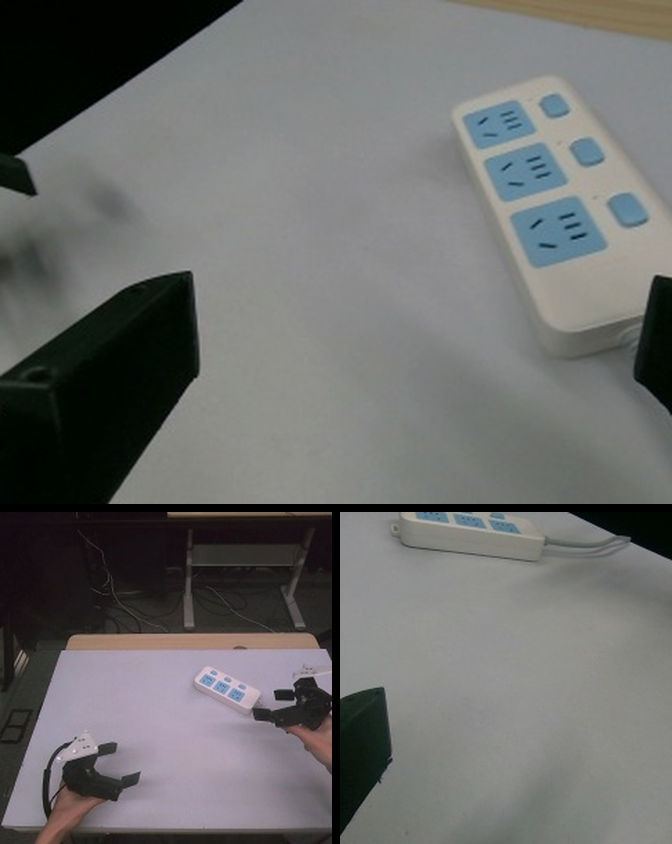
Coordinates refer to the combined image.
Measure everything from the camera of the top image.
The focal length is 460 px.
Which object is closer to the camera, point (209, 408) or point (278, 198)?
point (209, 408)

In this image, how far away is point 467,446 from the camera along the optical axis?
19.1cm

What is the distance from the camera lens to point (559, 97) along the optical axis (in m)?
0.251

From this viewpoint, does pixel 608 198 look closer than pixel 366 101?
Yes

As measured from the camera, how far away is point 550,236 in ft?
0.665

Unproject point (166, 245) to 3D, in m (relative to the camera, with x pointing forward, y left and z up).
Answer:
(0.338, 0.121, 0.005)

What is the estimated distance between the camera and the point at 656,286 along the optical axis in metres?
0.082

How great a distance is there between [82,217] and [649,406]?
0.414 meters

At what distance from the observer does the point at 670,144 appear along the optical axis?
24.4 centimetres

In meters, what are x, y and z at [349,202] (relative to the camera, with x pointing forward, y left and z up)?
(0.300, -0.010, 0.032)

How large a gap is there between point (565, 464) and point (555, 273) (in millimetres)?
77

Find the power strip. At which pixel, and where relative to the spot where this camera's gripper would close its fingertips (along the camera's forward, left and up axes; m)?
(565, 200), offset (0.100, -0.094, 0.031)

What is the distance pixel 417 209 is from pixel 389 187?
28 millimetres

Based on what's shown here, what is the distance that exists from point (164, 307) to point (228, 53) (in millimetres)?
471

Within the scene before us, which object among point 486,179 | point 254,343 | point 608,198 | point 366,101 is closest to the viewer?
point 608,198

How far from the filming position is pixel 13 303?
0.359 m

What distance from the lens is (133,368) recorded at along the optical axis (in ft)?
0.245

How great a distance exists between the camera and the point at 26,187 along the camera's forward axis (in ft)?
1.054
